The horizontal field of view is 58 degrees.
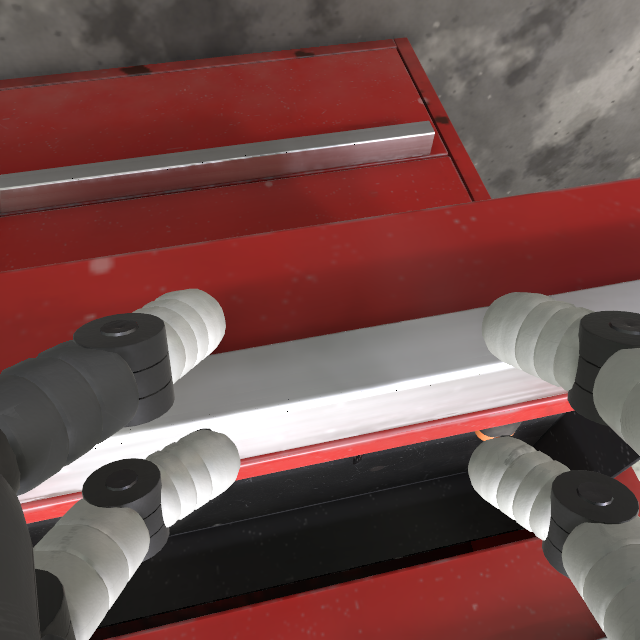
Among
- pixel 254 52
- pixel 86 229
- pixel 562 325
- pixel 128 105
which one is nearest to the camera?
pixel 562 325

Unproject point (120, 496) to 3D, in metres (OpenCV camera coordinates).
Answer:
(-0.041, 0.036, 0.119)

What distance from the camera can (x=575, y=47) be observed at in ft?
3.136

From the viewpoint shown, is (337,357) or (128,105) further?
(128,105)

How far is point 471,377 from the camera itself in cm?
18.5

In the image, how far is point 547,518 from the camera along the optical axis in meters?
0.119

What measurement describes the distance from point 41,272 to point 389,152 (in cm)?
54.5

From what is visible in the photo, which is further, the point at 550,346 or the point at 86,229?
the point at 86,229

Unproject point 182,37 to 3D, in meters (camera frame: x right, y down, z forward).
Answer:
(-0.190, -0.391, 0.799)

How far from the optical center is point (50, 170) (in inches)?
25.60

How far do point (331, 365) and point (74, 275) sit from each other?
0.126 meters

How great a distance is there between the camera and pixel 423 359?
185 mm

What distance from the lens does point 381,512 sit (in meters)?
0.607

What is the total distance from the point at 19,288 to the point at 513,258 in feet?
0.687

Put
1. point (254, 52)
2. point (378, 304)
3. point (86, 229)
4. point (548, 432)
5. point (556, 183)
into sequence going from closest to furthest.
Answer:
1. point (378, 304)
2. point (548, 432)
3. point (86, 229)
4. point (254, 52)
5. point (556, 183)

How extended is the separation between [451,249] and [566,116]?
98.4cm

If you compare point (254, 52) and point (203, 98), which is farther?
point (254, 52)

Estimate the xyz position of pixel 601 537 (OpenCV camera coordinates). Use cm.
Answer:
(5.2, 4.0, 10.7)

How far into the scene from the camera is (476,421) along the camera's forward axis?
0.214 metres

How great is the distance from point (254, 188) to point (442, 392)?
1.787ft

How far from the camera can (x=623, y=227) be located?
26.4cm

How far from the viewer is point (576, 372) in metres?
0.105

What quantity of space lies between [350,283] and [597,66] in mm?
984
